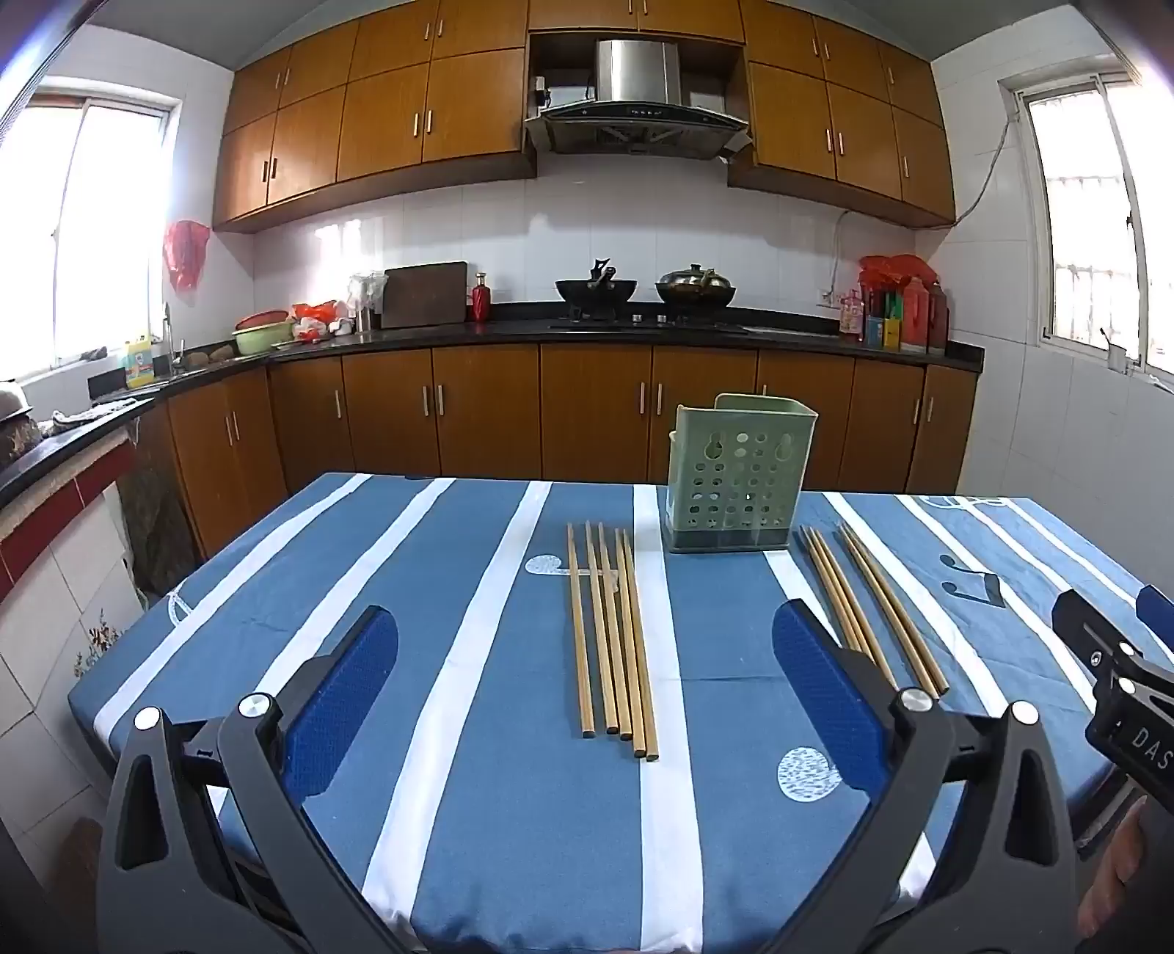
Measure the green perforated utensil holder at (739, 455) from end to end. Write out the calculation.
Actual span ≈ 15.7 cm
Endpoints: (735, 550), (746, 394)
Apparent span = sqrt((746 - 735)^2 + (550 - 394)^2) = 156 px
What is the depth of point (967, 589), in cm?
32.9
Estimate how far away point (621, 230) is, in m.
1.82
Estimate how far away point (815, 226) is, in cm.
176.5
